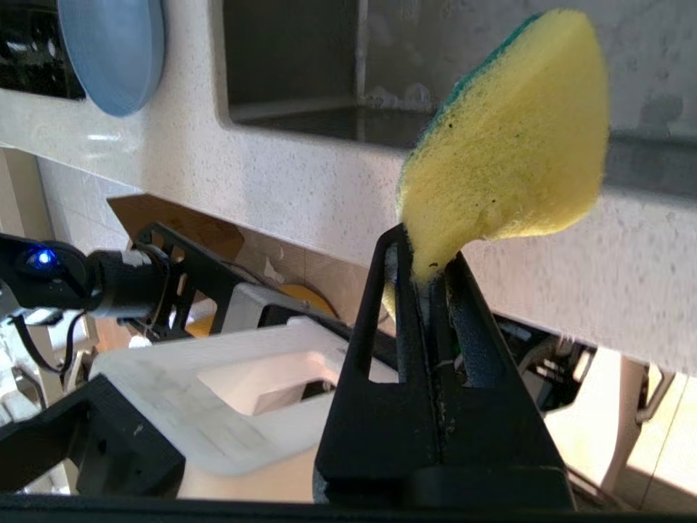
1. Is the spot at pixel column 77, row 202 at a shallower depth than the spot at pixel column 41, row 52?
No
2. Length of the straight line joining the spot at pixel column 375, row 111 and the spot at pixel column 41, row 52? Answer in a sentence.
distance from the spot at pixel column 375, row 111 to the spot at pixel column 41, row 52 is roughly 50.0 cm
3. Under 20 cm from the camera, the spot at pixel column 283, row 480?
No
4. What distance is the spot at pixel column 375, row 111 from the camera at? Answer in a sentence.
The picture puts the spot at pixel column 375, row 111 at a depth of 56.7 cm.
